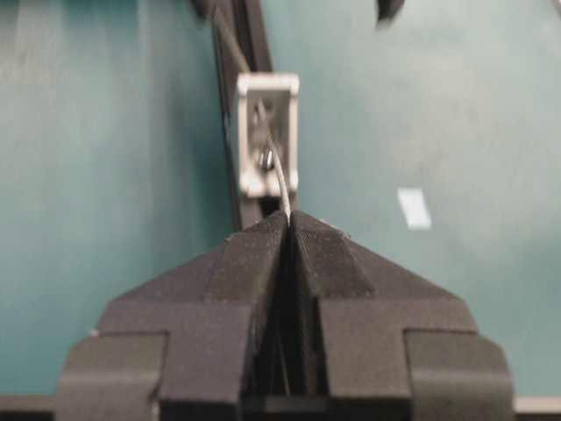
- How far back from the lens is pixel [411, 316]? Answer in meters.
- Looks like 0.065 m.
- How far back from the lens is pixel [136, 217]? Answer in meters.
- Looks like 0.205 m.
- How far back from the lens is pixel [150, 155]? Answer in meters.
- Looks like 0.221 m.
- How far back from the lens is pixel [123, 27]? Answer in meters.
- Looks like 0.258 m.
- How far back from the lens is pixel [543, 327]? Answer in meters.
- Looks like 0.089 m.
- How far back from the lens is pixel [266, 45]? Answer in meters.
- Looks like 0.217 m.
